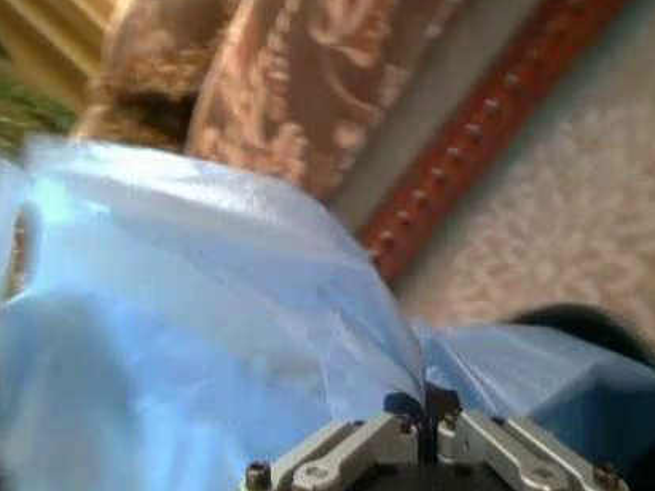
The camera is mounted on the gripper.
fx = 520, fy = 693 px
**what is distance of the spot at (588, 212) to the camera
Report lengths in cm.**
66.3 cm

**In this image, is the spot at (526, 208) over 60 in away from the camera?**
no

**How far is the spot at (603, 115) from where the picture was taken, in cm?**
72.0 cm

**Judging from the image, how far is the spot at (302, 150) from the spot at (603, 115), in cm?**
44.1 cm

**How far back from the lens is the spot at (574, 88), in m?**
0.813 m

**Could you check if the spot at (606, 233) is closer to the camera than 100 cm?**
yes

